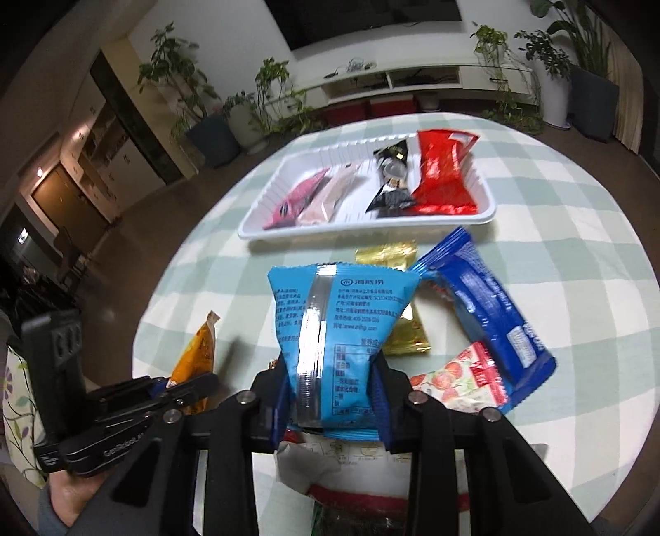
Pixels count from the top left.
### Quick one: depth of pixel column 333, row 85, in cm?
149.3 cm

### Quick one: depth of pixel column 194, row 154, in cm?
225.0 cm

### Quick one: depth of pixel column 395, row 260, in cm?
18.8 cm

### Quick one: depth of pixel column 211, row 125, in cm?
172.5 cm

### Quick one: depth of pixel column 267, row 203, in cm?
31.7 cm

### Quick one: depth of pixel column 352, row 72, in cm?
133.2 cm

